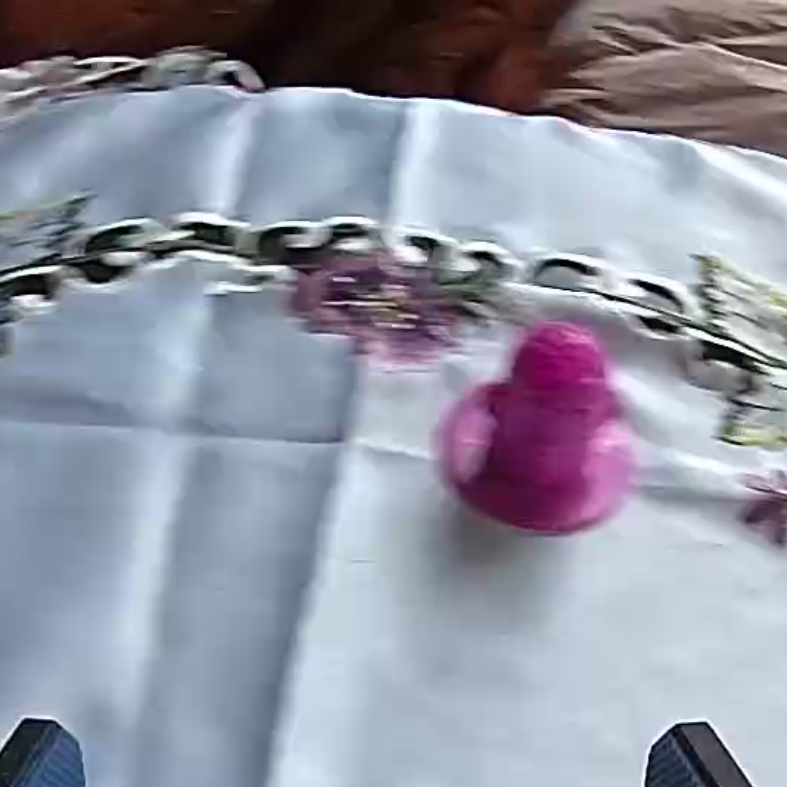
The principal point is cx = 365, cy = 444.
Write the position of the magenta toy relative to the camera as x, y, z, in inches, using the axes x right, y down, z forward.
(1.8, -0.4, 9.4)
